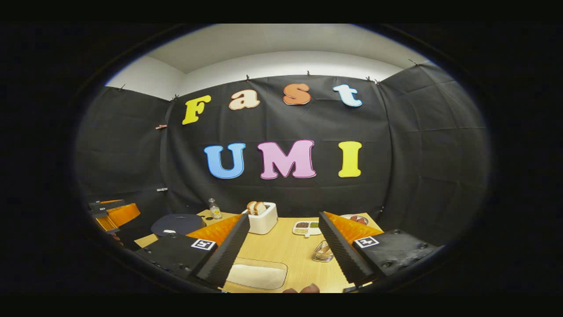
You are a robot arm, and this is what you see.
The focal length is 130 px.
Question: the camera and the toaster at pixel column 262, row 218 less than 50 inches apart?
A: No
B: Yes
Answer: B

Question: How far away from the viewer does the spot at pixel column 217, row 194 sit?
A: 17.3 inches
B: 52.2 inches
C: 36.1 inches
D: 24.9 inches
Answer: C

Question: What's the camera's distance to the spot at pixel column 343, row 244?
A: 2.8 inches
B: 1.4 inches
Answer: A

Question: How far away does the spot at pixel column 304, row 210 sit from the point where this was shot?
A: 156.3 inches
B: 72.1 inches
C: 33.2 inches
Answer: C

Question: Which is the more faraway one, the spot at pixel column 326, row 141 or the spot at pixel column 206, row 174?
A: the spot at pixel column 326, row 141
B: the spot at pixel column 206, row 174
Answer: B

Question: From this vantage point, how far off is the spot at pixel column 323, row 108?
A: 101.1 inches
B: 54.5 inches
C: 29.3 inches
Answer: C

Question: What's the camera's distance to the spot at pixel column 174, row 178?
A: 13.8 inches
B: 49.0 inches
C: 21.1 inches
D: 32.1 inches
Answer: D

